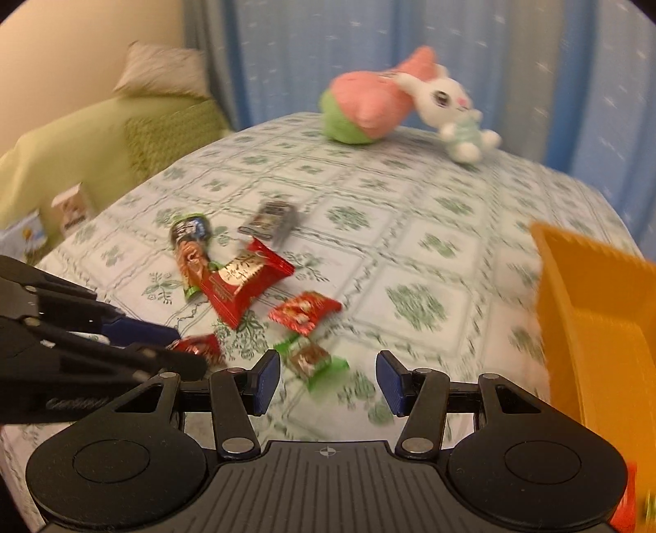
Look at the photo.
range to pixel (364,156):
44.8 centimetres
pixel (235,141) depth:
52.2 centimetres
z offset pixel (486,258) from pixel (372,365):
7.6 centimetres
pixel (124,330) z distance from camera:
15.0 centimetres
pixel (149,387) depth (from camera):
7.5 centimetres
